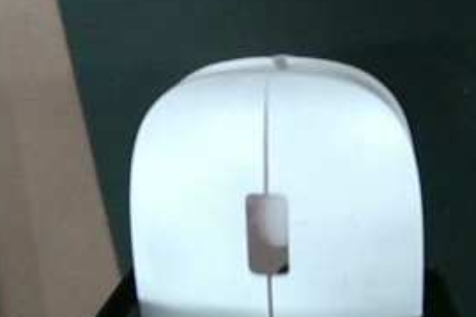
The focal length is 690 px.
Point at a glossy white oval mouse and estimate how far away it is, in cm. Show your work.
Position in the image: (276, 225)
Endpoints: (135, 270), (422, 270)
Size in the image = 422 − 135 = 287 px
Physical size ≈ 5.4 cm
Depth = focal length × physical size ÷ size in the image = 690 × 5.4 ÷ 287 = 13.0 cm
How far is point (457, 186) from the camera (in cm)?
20.8
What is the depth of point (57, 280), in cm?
21.4
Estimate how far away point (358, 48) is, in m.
0.203
